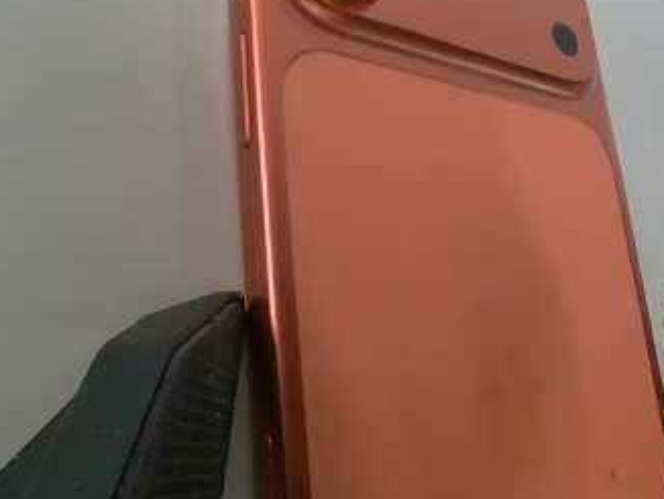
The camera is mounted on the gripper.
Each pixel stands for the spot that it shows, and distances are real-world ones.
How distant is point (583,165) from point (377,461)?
0.066 m
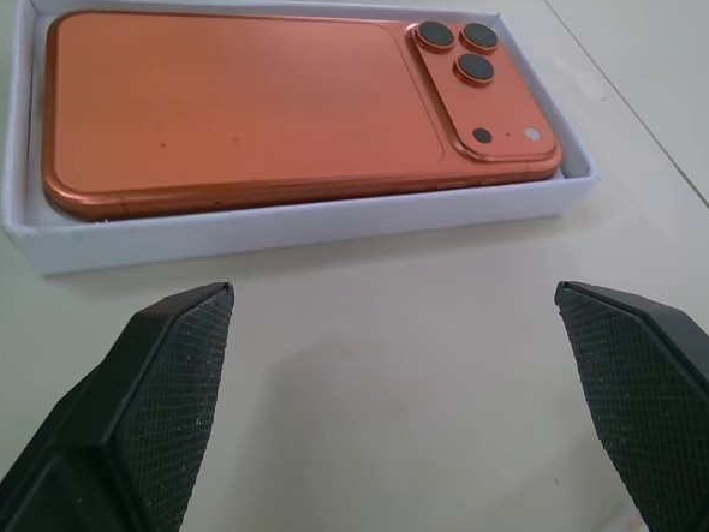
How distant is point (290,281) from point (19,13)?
0.118 m
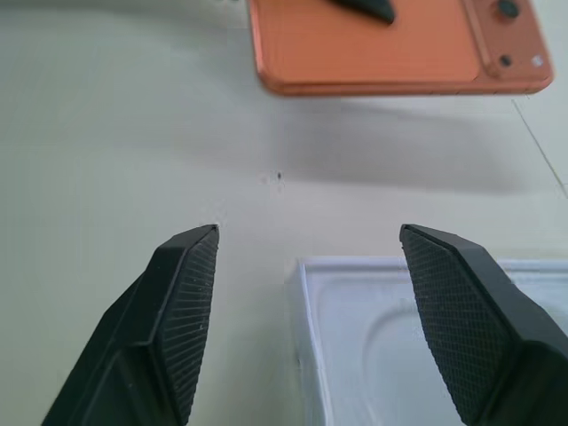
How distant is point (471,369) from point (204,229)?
0.071 m
